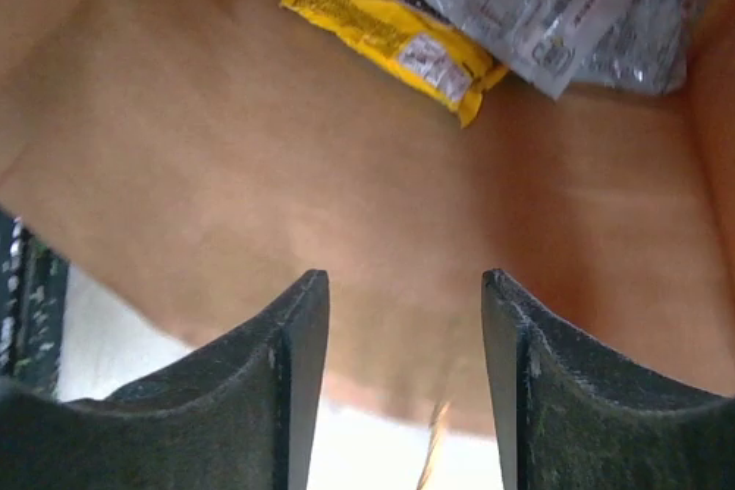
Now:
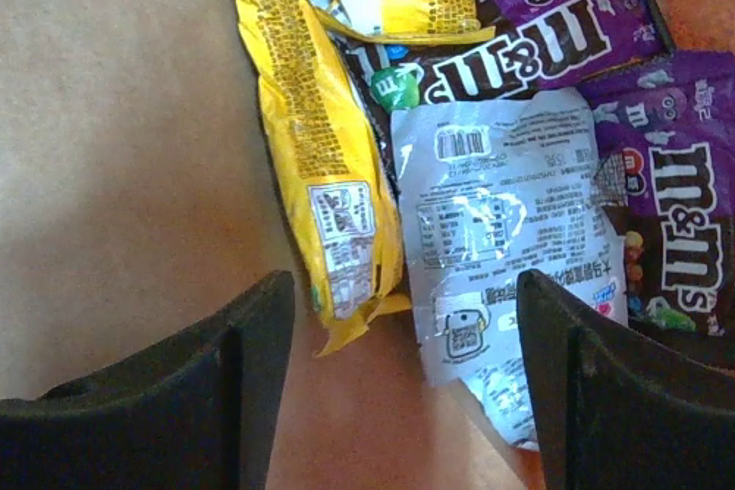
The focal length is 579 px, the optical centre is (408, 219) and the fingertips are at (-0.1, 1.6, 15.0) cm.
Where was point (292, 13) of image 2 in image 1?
out of view
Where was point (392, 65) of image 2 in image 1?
out of view
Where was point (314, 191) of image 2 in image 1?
[400, 58]
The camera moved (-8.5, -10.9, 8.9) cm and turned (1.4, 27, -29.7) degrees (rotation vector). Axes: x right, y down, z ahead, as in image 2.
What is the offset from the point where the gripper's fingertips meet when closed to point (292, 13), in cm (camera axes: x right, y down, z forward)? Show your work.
Match in image 1: out of view, so can't triangulate
Depth by eye: about 18.9 cm
Right of the camera = (x - centre x) * depth / focal length = (292 - 408) * 18.9 / 579 = -3.8 cm
Down from the camera = (y - centre y) * depth / focal length = (13 - 219) * 18.9 / 579 = -6.7 cm
From the fingertips = (right, down, depth) - fingertips = (-3.8, -6.7, 18.9) - (-0.1, 1.6, 15.0) = (-3.7, -8.3, 3.9) cm
If I closed now, would that point be between the fingertips? no
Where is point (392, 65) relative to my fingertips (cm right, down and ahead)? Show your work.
Match in image 1: out of view, so can't triangulate
Depth by eye: about 21.0 cm
Right of the camera = (x - centre x) * depth / focal length = (392 - 408) * 21.0 / 579 = -0.6 cm
Down from the camera = (y - centre y) * depth / focal length = (65 - 219) * 21.0 / 579 = -5.6 cm
From the fingertips = (right, down, depth) - fingertips = (-0.6, -5.6, 21.0) - (-0.1, 1.6, 15.0) = (-0.5, -7.2, 6.0) cm
If I closed now, would that point be between the fingertips? no
